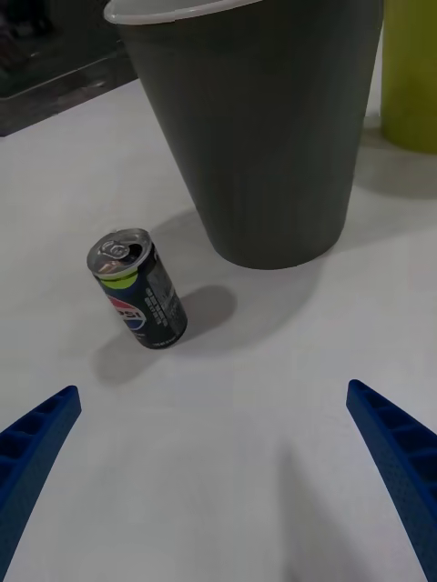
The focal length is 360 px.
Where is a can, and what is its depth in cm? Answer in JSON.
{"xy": [131, 271], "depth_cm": 26.1}
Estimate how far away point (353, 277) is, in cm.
34.2
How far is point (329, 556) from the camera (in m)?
0.21
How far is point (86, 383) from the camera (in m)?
0.33
